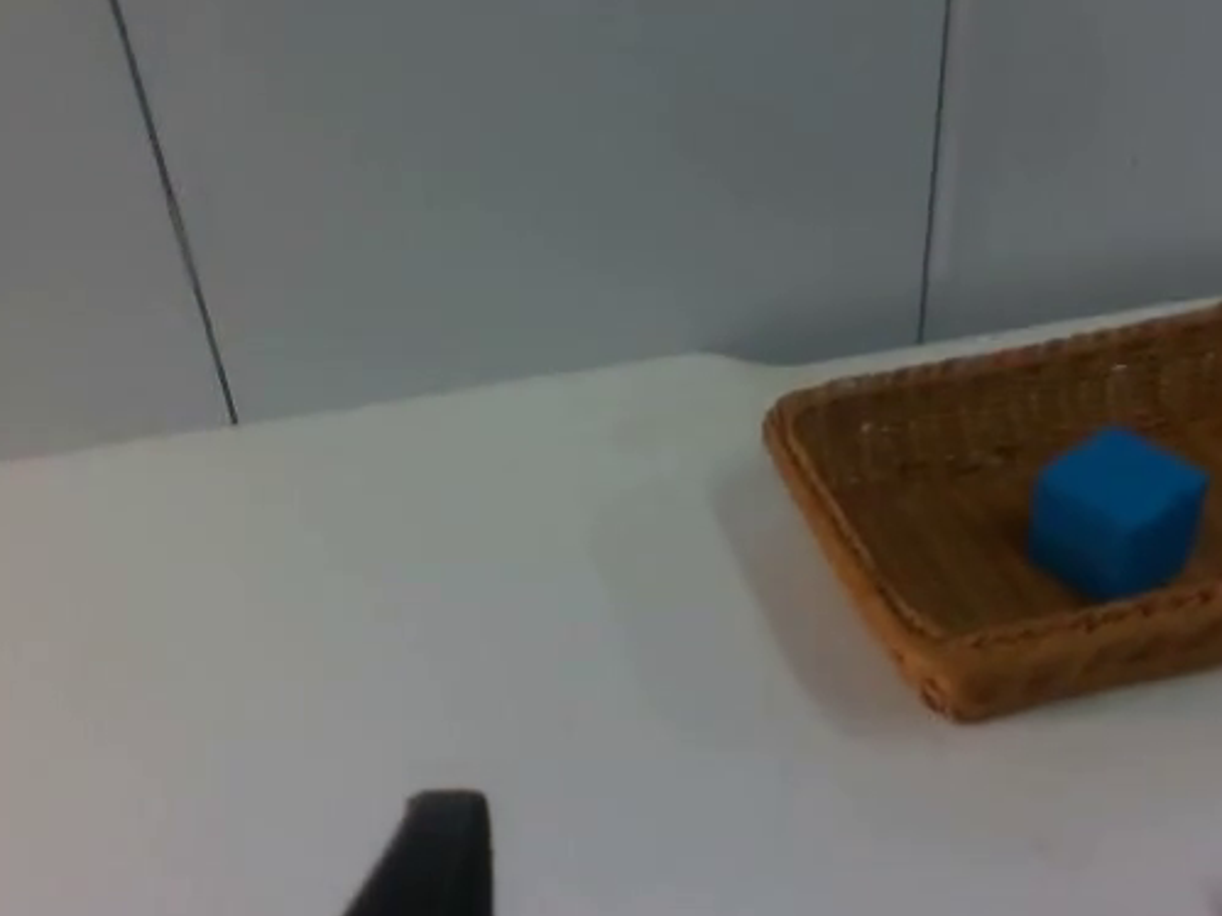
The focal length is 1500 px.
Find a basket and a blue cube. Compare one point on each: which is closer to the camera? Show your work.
Basket: pixel (914, 464), depth ~ 74.5 cm
Blue cube: pixel (1115, 505), depth ~ 63.6 cm
Comparison: 63.6 < 74.5
Closer to the camera: blue cube
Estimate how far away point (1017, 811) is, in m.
0.590
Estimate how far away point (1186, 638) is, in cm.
60.1
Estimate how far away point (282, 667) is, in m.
0.688
